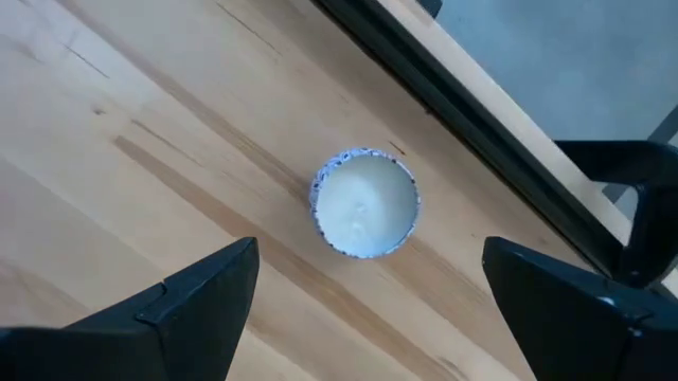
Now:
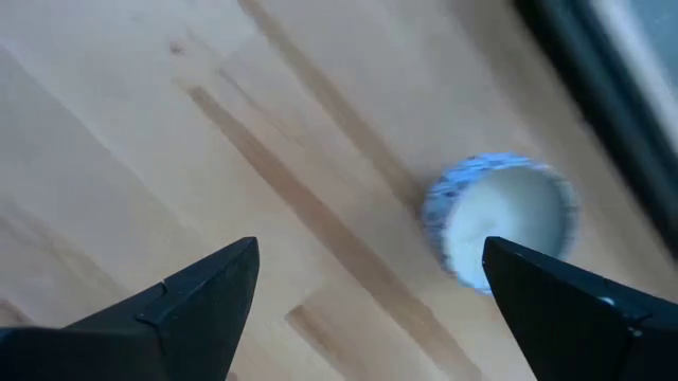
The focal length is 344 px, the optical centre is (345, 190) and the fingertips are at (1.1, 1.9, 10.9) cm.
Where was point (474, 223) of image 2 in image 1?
[342, 204]
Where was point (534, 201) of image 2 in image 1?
[387, 179]
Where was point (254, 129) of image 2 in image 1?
[168, 161]
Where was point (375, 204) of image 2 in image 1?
[277, 205]
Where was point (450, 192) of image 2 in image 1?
[316, 183]
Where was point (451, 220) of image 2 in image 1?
[318, 203]
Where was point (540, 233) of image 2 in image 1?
[401, 203]
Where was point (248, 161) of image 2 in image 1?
[170, 188]
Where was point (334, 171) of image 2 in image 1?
[238, 184]
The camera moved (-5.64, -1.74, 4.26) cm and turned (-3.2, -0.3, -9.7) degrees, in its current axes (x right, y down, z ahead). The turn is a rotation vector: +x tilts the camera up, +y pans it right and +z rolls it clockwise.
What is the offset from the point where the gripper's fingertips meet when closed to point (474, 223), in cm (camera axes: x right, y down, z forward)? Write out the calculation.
Same point in image 1: (342, 204)
Lens distortion: small
With the camera's turn undone = (342, 204) rotated by (3.2, 0.3, 9.7) degrees = (343, 184)
Disparity in x = 343 - 474 = -131 px
Pixels from centre = 343 - 345 = -2 px
Depth = (focal length * move right - pixels from centre * move ahead) / disparity = (344 * (-5.64) - (-2) * 4.26) / (-131) = (-1940.16 - (-8.52)) / (-131) = -1931.64 / (-131) = 14.7 cm
Right of the camera = (x - centre x) * depth / focal length = (474 - 345) * 14.7 / 344 = 5.5 cm
Down from the camera = (y - centre y) * depth / focal length = (223 - 190) * 14.7 / 344 = 1.4 cm
From the fingertips = (right, down, depth) - fingertips = (5.5, 1.4, 14.7) - (1.1, 1.9, 10.9) = (4.4, -0.5, 3.8) cm
Between the fingers? no
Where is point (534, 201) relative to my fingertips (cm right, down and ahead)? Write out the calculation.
Same point in image 1: (387, 179)
Lens distortion: small
With the camera's turn undone = (387, 179) rotated by (3.2, 0.3, 9.7) degrees = (392, 167)
Disparity in x = 392 - 534 = -142 px
Pixels from centre = 392 - 345 = 47 px
Depth = (focal length * move right - pixels from centre * move ahead) / disparity = (344 * (-5.64) - 47 * 4.26) / (-142) = (-1940.16 - 200.22) / (-142) = -2140.38 / (-142) = 15.1 cm
Right of the camera = (x - centre x) * depth / focal length = (534 - 345) * 15.1 / 344 = 8.3 cm
Down from the camera = (y - centre y) * depth / focal length = (201 - 190) * 15.1 / 344 = 0.5 cm
From the fingertips = (right, down, depth) - fingertips = (8.3, 0.5, 15.1) - (1.1, 1.9, 10.9) = (7.2, -1.4, 4.2) cm
Between the fingers? no
